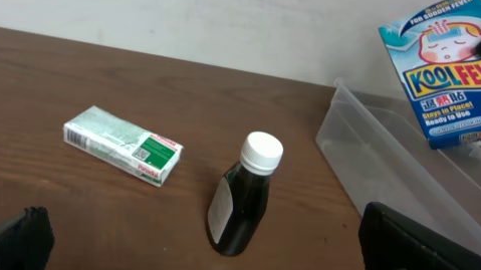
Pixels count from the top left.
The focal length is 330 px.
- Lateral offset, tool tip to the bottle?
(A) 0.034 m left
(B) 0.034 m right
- (B) 0.034 m right
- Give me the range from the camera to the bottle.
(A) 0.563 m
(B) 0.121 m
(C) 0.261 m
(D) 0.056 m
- (C) 0.261 m
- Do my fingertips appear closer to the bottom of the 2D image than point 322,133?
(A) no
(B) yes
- (B) yes
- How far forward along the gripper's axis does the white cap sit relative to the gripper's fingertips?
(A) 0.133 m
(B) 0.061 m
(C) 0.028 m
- (A) 0.133 m
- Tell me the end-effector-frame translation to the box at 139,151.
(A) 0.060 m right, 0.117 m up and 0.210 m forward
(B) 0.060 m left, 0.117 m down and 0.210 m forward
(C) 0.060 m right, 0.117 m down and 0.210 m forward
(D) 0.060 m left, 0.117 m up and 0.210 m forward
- (B) 0.060 m left, 0.117 m down and 0.210 m forward
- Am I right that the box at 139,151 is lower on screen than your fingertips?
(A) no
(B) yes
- (A) no
